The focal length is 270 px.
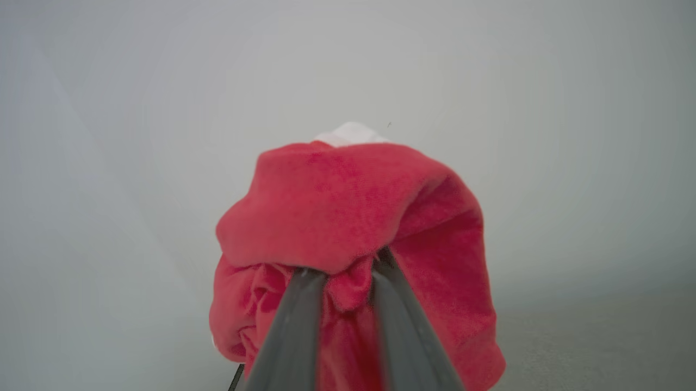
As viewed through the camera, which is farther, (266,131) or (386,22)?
(266,131)

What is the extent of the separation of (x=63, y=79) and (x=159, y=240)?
0.371 meters

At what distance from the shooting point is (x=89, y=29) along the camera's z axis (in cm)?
43.3

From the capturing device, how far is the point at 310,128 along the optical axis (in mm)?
461

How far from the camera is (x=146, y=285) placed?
57.6 cm

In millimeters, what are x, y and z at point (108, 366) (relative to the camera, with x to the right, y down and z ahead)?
(-463, 349, 488)

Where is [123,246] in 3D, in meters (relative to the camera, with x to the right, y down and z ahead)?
(-0.458, 0.121, 0.534)

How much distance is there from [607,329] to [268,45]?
675mm

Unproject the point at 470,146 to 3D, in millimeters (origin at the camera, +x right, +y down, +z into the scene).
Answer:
(202, -68, 435)

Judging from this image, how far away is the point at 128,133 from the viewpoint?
1.678 feet

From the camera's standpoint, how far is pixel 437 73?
393mm

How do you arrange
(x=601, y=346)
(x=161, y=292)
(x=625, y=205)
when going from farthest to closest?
1. (x=161, y=292)
2. (x=625, y=205)
3. (x=601, y=346)

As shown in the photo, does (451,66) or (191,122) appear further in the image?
(191,122)

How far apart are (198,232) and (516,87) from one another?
67.5cm

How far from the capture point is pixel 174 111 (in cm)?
48.1

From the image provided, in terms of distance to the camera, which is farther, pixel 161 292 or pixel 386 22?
pixel 161 292

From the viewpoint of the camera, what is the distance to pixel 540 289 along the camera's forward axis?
1.791 feet

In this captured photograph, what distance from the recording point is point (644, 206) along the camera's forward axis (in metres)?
0.442

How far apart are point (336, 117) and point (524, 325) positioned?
1.494 feet

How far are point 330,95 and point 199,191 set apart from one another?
13.61 inches

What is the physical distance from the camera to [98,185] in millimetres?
492

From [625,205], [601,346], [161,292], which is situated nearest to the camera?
[601,346]

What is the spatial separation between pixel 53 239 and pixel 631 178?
0.974 metres
